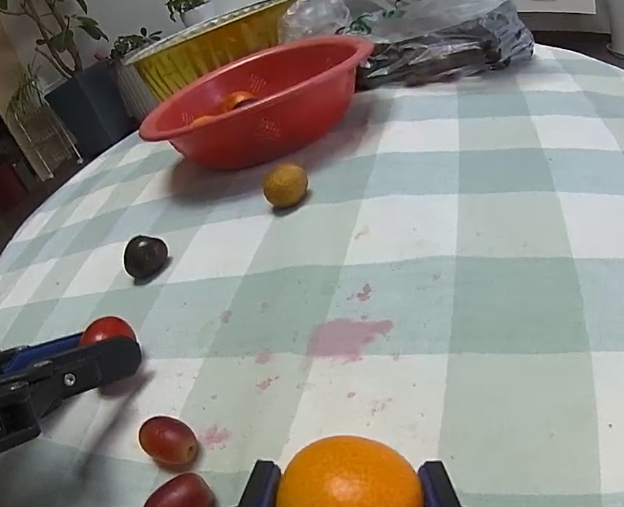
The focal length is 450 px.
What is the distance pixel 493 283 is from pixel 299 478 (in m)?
0.12

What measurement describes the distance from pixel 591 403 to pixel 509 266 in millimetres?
74

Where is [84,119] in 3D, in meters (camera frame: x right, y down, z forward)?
(-1.366, -0.882, 2.400)

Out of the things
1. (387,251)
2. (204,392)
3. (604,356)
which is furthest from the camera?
(387,251)

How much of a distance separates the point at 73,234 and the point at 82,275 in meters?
0.10

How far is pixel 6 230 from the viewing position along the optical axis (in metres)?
2.38

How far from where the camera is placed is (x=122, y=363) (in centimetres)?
18.3

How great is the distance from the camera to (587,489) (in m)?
0.10

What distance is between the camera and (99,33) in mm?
2184

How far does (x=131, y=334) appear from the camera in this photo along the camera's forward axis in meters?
0.20

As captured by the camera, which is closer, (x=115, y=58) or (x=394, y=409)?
(x=394, y=409)

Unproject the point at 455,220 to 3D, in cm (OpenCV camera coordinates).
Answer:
(7.1, -1.8, 21.7)

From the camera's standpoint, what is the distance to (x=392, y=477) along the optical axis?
0.10 meters

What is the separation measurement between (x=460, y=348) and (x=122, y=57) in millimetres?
2552

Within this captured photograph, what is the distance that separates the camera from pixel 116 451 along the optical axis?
0.17 m

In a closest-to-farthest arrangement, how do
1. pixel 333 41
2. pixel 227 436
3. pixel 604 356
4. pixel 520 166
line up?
1. pixel 604 356
2. pixel 227 436
3. pixel 520 166
4. pixel 333 41

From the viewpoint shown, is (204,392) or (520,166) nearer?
(204,392)

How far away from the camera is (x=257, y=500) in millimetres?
92

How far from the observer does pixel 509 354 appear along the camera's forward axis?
0.485 feet

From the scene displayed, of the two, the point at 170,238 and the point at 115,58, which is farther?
the point at 115,58

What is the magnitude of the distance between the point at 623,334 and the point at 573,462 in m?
0.06

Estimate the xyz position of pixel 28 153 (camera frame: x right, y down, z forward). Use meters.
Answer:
(-1.977, -0.826, 2.668)

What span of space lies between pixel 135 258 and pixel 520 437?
0.748 feet
